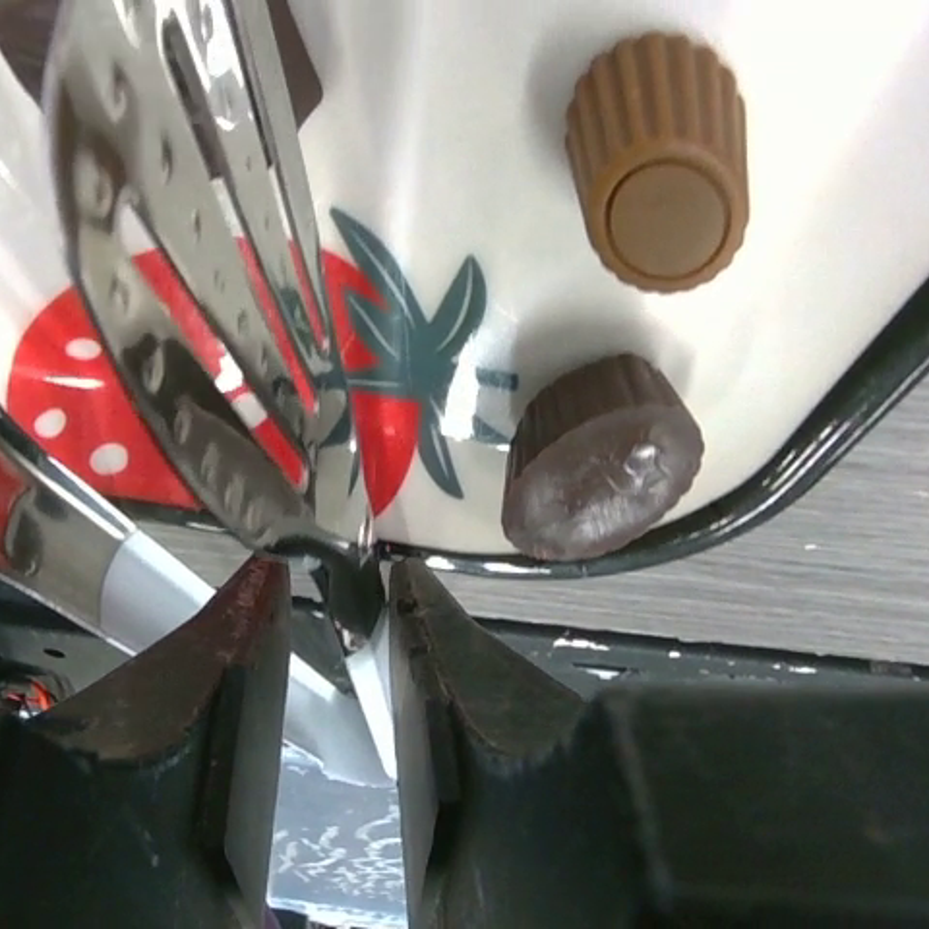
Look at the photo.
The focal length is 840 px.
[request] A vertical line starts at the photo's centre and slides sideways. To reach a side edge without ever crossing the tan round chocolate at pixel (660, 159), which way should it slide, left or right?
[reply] Left
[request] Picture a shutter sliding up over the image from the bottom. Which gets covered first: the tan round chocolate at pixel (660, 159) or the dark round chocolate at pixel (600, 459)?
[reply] The dark round chocolate
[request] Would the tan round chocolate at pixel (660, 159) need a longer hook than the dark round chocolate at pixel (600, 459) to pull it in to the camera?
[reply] No
